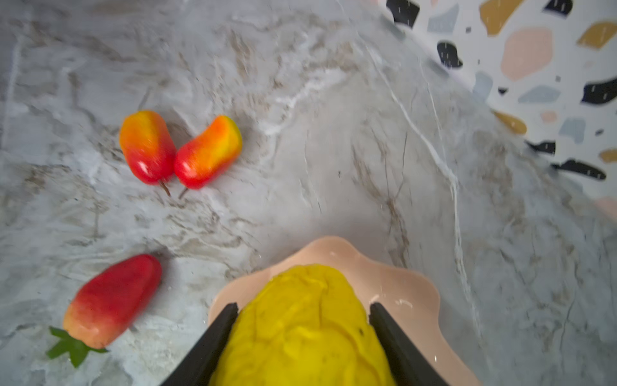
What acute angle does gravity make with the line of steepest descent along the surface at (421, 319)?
44 degrees
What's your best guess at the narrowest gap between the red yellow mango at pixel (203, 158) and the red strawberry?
7.1 centimetres
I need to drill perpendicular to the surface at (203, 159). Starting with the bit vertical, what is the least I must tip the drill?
15 degrees
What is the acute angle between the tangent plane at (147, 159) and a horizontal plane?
14 degrees
